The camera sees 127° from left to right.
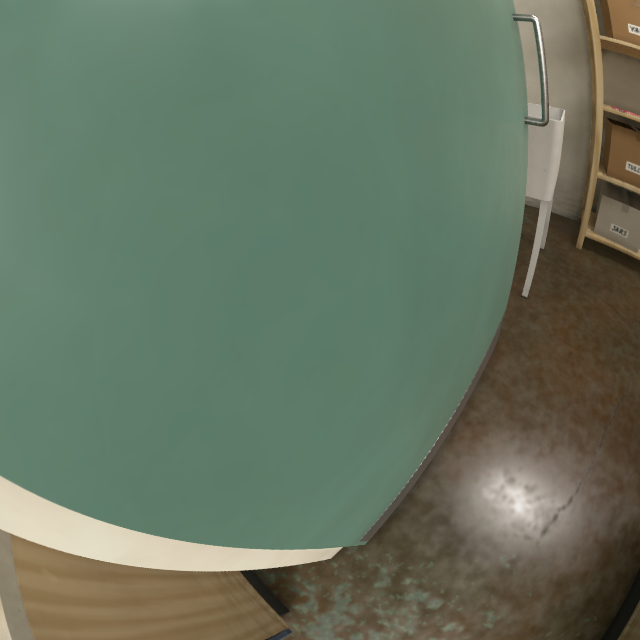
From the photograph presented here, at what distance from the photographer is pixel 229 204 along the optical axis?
0.283 ft

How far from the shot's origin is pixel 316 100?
91mm

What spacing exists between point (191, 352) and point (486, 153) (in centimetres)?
35.1

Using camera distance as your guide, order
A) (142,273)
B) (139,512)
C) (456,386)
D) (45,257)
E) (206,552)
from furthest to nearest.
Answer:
(456,386)
(206,552)
(139,512)
(142,273)
(45,257)

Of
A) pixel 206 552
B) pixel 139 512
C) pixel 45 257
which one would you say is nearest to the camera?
pixel 45 257

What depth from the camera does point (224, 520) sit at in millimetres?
144

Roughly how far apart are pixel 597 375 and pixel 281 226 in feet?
4.55

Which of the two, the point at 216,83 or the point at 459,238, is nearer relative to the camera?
the point at 216,83

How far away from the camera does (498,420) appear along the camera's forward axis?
33.89 inches

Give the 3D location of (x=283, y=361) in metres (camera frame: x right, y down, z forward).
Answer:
(-0.017, 0.019, 0.133)

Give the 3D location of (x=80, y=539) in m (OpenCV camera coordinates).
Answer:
(-0.176, 0.162, 0.114)

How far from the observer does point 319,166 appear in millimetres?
106

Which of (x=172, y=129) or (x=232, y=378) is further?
(x=232, y=378)

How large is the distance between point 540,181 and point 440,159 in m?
1.04

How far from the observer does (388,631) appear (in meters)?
0.48

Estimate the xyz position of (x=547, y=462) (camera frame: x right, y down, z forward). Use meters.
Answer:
(0.780, 0.488, 0.686)

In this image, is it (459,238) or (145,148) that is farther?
(459,238)

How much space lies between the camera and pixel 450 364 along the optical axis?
0.42 metres

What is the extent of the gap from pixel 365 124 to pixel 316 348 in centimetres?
11.5

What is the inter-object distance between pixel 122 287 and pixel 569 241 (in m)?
2.18

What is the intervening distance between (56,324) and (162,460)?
7.2 cm

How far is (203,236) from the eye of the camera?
8.4cm

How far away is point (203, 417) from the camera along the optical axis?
0.11 meters
